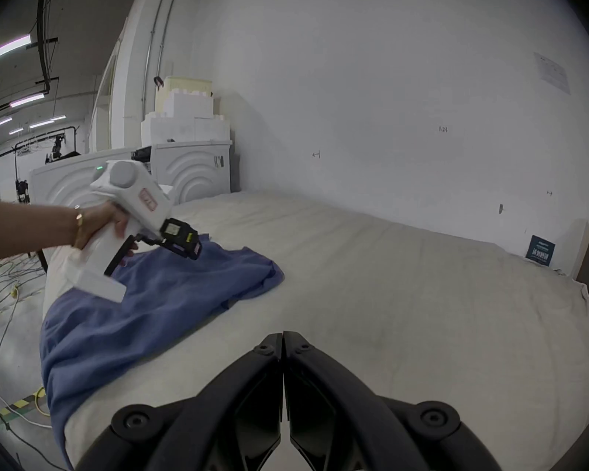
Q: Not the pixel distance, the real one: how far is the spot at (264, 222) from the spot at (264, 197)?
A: 42.2 cm.
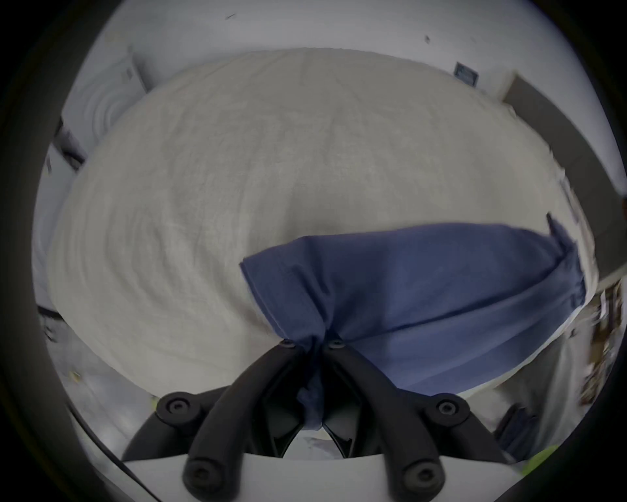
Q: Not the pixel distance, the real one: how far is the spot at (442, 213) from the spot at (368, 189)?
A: 7.9 cm.
